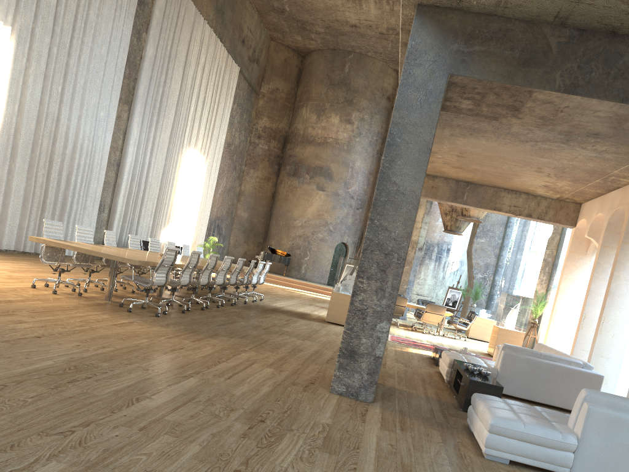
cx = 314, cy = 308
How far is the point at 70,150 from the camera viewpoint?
13265 millimetres

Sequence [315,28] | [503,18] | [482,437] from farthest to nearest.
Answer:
[315,28] → [503,18] → [482,437]

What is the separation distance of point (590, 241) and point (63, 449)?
482 inches

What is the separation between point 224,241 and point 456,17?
22.4m

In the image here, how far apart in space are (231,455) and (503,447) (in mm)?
2264

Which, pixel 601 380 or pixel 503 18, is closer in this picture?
pixel 503 18

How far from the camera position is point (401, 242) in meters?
5.27

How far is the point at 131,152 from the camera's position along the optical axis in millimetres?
15981

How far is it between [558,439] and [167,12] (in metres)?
16.7

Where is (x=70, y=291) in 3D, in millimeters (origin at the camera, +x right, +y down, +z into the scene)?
(-3818, -283, 8463)

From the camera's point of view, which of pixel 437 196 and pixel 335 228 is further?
pixel 335 228

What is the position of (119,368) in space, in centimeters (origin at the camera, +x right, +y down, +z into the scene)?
(-167, 51, 462)

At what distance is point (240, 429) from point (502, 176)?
9.44m

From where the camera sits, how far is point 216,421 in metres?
3.80

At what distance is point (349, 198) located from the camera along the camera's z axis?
26798mm

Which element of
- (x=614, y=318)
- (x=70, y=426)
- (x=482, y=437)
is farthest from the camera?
(x=614, y=318)

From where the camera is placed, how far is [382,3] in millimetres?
20777

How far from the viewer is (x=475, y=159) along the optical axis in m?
10.4

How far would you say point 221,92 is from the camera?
21.5 metres

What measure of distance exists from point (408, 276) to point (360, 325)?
1379 cm

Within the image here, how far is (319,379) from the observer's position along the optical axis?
596cm

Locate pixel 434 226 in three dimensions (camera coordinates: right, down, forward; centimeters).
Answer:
(573, -394, 2577)

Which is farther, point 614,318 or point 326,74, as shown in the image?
point 326,74
